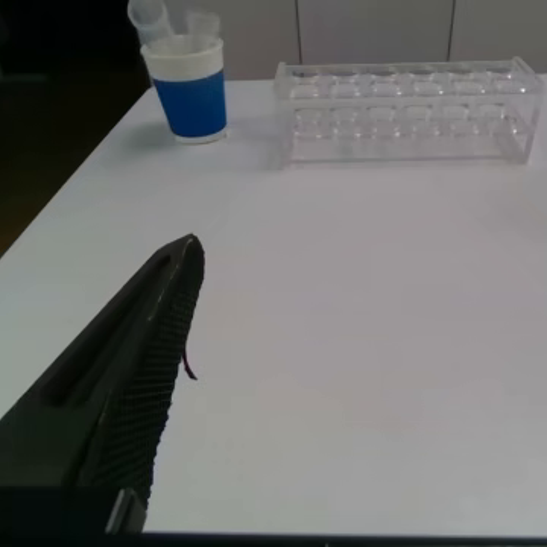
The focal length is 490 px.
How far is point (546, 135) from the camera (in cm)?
50.9
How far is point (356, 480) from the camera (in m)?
0.234
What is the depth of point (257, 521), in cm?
22.0
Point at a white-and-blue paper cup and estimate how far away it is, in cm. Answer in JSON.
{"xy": [186, 73], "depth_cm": 46.0}
